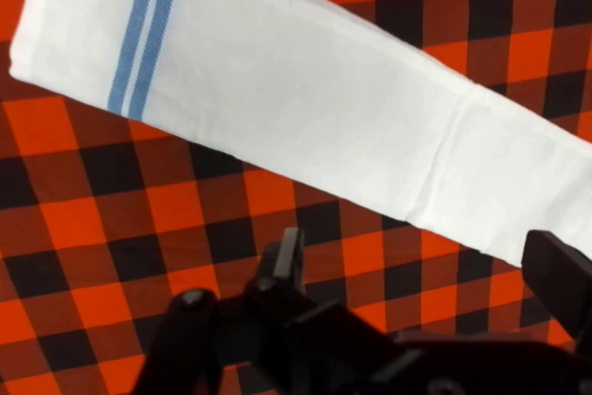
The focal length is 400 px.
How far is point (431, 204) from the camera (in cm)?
38.2
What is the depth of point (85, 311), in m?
0.36
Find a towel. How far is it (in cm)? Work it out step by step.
Pixel: (271, 78)
Edges: (331, 193), (390, 35)
Size in the image = √((390 − 331)² + (193 − 35)²) = 169 px
Real size ≈ 14.0 cm
Depth = focal length × real size ÷ size in the image = 400 × 14.0 ÷ 169 = 33.1 cm
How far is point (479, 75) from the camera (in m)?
0.36
